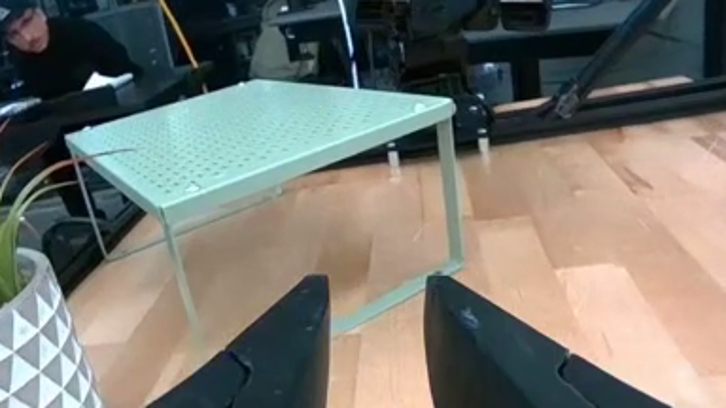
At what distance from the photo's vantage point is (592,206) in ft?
1.797

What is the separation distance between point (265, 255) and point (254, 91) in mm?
170

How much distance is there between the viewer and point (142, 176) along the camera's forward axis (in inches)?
15.59

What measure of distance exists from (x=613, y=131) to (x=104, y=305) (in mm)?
571

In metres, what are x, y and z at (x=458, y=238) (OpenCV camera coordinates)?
(0.072, 0.027, 0.481)

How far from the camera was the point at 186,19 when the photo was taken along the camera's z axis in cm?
280.8

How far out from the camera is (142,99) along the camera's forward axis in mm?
2071

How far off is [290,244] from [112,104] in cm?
166.2

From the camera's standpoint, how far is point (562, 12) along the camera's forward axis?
3.613ft

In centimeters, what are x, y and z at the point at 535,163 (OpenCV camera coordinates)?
(18.1, -4.3, 66.2)

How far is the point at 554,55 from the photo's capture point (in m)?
1.033

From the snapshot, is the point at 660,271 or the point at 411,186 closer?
the point at 660,271

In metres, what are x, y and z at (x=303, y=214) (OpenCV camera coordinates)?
(-0.064, 0.011, 0.646)

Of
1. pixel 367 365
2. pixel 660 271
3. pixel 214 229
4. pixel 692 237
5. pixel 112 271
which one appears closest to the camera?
pixel 367 365

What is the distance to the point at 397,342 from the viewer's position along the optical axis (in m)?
0.411

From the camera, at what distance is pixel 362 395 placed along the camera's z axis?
367 millimetres

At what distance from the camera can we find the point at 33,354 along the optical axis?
28.1 centimetres

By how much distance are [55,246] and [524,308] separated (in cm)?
49.0

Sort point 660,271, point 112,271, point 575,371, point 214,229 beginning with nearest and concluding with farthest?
point 575,371
point 660,271
point 112,271
point 214,229

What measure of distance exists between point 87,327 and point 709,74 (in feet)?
2.415

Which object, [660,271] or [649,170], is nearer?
[660,271]

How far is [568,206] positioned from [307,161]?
0.282 m

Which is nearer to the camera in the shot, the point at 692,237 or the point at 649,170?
the point at 692,237
